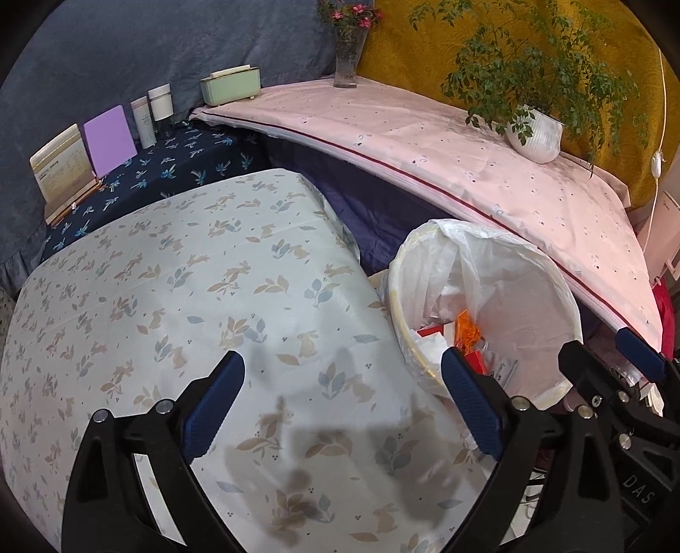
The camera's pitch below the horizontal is 51°.
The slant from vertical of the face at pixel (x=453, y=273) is 2°.
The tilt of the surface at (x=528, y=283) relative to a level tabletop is 85°.
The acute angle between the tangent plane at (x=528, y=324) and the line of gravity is 5°.
